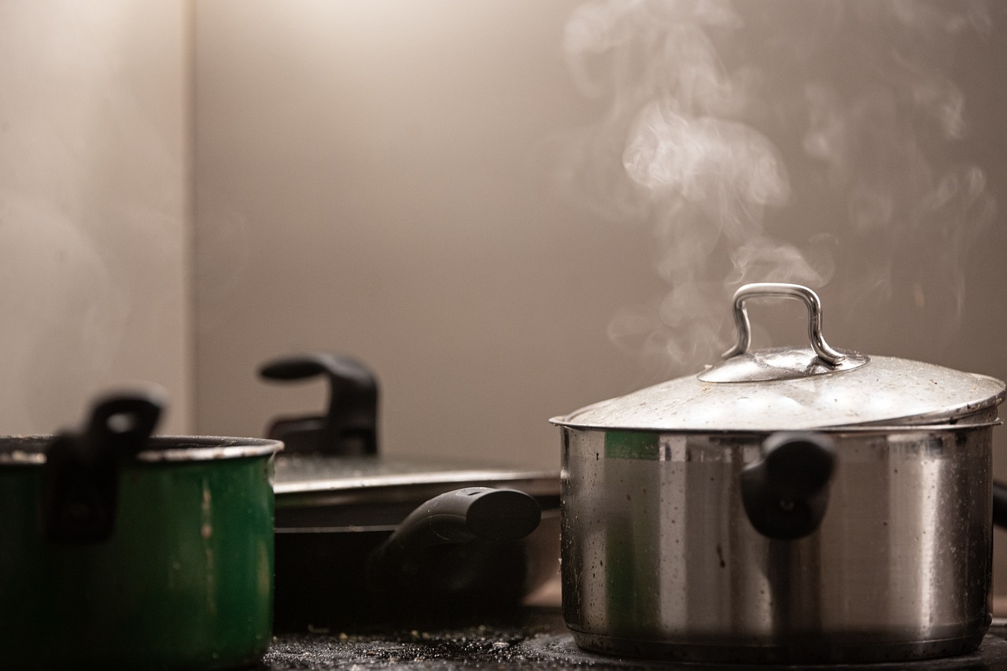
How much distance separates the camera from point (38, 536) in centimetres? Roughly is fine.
62 cm
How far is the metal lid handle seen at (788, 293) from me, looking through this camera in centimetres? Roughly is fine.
75 cm
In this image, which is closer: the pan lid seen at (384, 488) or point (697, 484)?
point (697, 484)
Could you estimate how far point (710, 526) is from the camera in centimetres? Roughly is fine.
66 cm
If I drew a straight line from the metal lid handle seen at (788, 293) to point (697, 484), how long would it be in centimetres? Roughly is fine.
13 cm
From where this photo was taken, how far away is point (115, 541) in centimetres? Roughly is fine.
63 cm
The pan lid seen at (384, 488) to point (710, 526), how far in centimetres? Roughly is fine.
23 cm
